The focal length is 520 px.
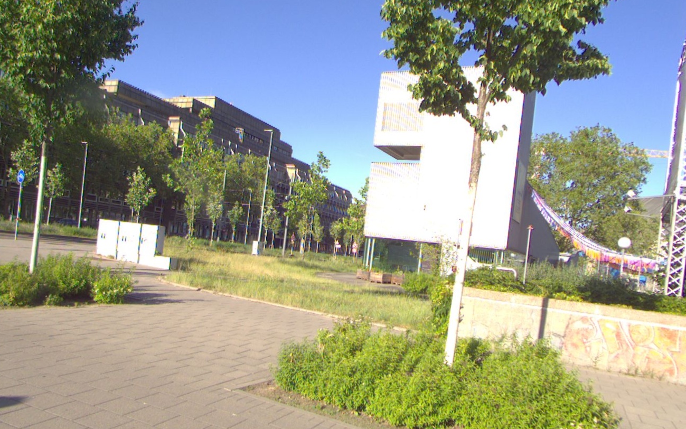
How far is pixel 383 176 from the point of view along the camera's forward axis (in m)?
36.0

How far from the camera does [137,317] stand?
751 centimetres

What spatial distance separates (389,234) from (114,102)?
27.1m

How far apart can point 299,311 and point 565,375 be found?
252 inches

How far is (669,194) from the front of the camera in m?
16.5

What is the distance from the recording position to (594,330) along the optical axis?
806 centimetres

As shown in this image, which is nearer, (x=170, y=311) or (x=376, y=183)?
(x=170, y=311)

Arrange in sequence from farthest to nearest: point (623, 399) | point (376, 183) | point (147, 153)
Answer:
point (147, 153)
point (376, 183)
point (623, 399)

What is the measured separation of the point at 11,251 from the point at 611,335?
60.4 feet

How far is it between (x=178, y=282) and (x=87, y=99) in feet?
16.2

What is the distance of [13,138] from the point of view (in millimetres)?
54812

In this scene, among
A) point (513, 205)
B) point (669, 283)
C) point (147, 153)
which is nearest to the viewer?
point (669, 283)

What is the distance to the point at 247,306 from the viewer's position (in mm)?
10014

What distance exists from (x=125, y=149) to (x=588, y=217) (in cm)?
6283

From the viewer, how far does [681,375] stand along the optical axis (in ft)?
24.6

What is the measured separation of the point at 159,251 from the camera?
18493 millimetres

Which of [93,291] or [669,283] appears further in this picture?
[669,283]

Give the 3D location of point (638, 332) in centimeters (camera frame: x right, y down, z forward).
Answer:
(434, 168, 781)

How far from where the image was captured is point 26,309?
7.20 meters

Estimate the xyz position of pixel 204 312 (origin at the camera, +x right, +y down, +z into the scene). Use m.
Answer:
(-2.34, 1.60, 8.60)

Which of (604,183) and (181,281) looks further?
(604,183)

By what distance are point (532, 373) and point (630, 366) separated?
12.4 feet

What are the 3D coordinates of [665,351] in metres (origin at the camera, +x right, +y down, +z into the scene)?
(4.63, 1.91, 7.65)
